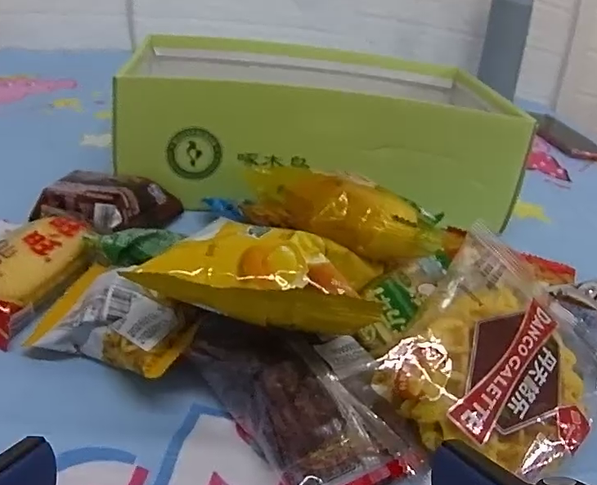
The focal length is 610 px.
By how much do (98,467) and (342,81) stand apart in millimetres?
407

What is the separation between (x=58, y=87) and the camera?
646mm

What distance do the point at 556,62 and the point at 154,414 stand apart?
0.891 metres

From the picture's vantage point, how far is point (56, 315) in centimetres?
27.3

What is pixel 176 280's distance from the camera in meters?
0.225

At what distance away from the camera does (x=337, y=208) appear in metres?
0.297

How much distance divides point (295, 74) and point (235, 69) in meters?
0.052

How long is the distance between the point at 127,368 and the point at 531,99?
0.858 meters

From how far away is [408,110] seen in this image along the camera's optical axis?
1.261 feet

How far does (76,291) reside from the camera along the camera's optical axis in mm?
286

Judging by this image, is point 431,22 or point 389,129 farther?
point 431,22

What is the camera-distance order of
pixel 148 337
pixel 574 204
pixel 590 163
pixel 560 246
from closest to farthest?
pixel 148 337 → pixel 560 246 → pixel 574 204 → pixel 590 163

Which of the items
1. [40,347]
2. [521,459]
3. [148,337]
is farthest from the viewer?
[40,347]

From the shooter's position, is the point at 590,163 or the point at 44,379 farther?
the point at 590,163

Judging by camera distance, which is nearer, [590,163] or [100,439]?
[100,439]

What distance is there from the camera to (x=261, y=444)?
0.719ft

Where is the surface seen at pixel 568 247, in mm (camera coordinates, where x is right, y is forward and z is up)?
(214, 449, 0)

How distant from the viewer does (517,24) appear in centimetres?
77.0

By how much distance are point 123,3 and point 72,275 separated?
0.626 m

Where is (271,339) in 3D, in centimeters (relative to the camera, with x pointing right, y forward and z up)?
(-1.1, 24.4, -3.9)

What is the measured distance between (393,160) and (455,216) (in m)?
0.064

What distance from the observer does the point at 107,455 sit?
0.712 ft

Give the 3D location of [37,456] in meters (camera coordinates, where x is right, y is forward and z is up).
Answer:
(-0.054, 0.112, -0.044)
